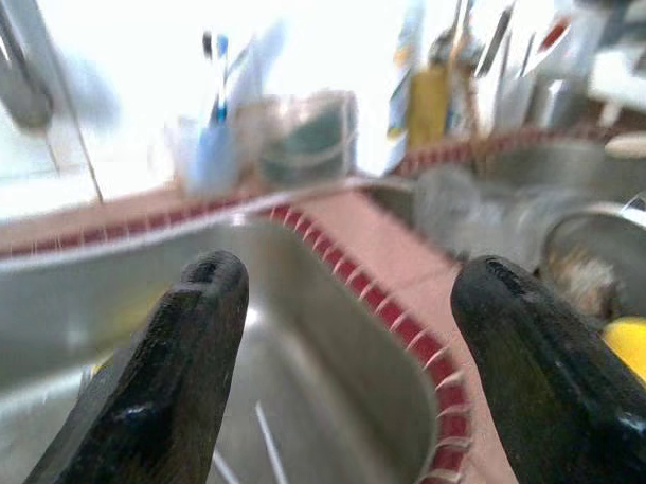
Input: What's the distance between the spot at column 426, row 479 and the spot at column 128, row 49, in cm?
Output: 42 centimeters
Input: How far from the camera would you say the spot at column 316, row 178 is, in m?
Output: 0.43 meters
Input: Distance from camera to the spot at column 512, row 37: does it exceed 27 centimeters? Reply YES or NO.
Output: YES
